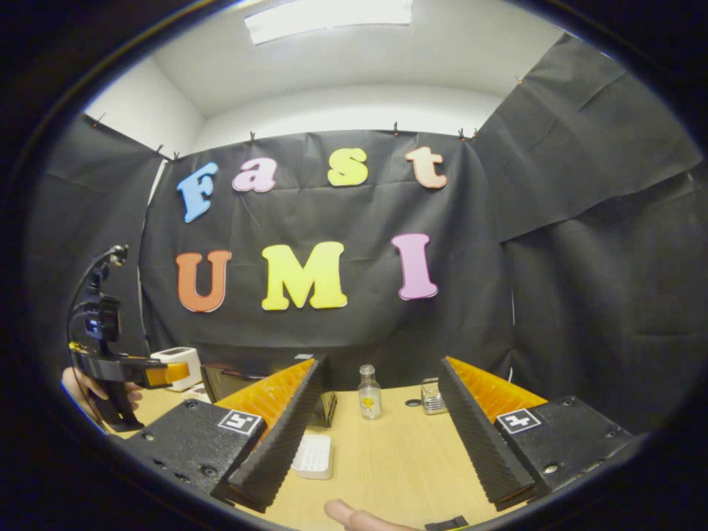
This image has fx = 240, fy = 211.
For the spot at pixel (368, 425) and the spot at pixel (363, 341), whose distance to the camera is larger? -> spot at pixel (363, 341)
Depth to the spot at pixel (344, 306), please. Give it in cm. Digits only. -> 95.2
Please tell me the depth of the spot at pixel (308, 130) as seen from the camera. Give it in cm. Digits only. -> 115.3
